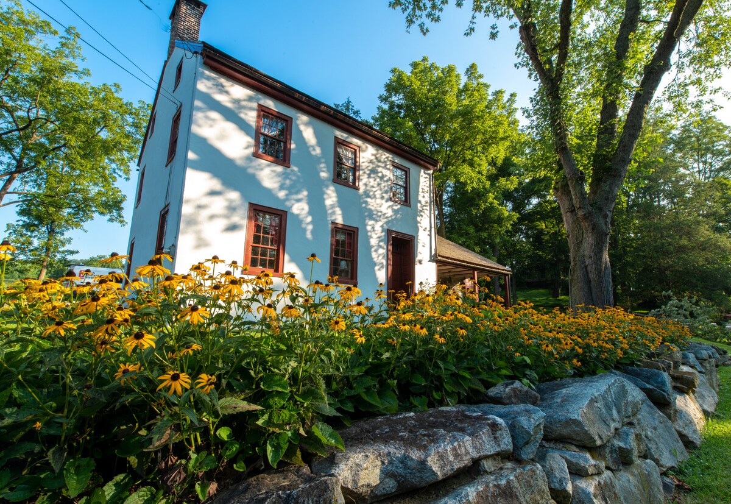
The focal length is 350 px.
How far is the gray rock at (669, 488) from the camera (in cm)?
314.6
